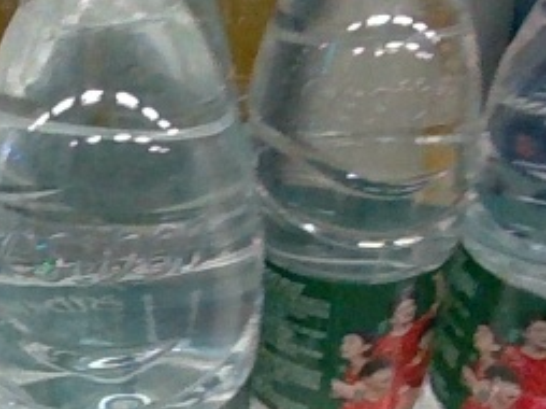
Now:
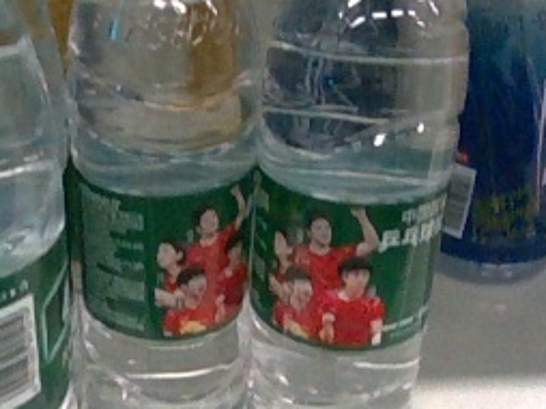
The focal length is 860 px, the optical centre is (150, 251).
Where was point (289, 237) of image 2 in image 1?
[497, 334]
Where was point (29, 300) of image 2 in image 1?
out of view
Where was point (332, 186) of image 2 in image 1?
out of view
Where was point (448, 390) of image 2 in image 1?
out of view
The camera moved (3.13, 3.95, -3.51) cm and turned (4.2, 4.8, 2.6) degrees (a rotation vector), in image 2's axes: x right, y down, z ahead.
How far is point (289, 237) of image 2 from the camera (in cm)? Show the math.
In image 1: (497, 334)
Lens distortion: small
Corrected for the turn = (497, 334) rotated by (-4.2, -4.8, -2.6) degrees = (423, 381)
Parallax in y = 381 − 237 = 144 px
Pixels from centre = 381 − 251 = 130 px
Depth = (focal length × move down − pixels from centre × move ahead) ÷ parallax = (860 × 3.95 − 130 × (-3.51)) ÷ 144 = (3397 − (-456.3)) ÷ 144 = 3853.3 ÷ 144 = 26.8 cm
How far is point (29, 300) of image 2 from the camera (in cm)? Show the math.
In image 1: out of view, so can't triangulate
Depth ≈ 21.0 cm
